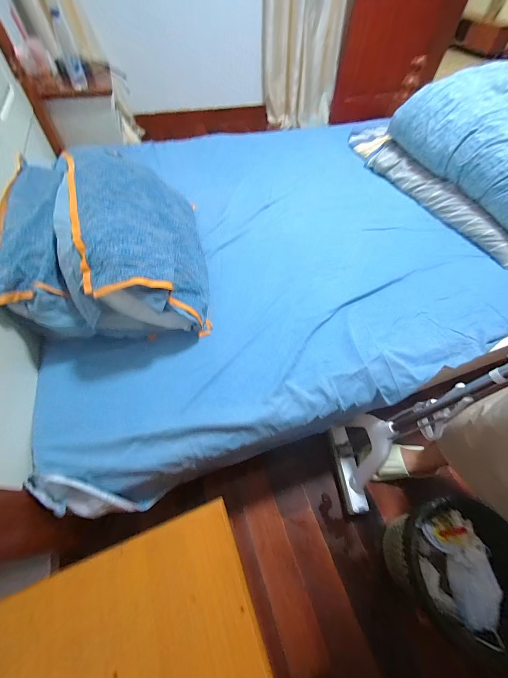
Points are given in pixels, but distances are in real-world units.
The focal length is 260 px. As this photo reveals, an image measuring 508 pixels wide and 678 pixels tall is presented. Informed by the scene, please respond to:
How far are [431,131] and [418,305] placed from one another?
77.3cm

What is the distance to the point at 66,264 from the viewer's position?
1.854 ft

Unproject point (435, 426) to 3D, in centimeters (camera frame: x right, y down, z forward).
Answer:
(41.9, 20.2, 60.3)

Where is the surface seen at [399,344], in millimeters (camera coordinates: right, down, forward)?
(402, 16, 720)

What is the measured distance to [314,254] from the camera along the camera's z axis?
2.998 ft

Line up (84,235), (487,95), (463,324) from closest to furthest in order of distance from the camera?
(84,235)
(463,324)
(487,95)

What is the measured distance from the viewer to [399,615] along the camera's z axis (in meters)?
0.660

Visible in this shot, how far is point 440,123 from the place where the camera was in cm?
100.3

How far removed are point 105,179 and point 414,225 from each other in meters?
1.062

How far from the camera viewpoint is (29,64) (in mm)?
1190

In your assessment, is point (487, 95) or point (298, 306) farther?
point (487, 95)

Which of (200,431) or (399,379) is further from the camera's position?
(399,379)

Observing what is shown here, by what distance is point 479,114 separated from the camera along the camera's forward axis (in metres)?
0.936

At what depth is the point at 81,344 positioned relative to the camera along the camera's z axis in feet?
2.216

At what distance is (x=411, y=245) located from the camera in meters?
0.954

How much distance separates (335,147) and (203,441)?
157.6cm

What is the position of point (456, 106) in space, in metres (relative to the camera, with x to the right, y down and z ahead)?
(0.758, -0.869, 0.977)

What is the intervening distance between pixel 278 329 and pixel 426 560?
68.4 cm

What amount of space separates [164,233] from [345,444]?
2.676 ft

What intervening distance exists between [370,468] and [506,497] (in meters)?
0.298

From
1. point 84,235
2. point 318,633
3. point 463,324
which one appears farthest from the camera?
point 463,324

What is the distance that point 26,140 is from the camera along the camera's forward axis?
105.0 cm

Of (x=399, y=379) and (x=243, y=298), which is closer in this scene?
(x=399, y=379)
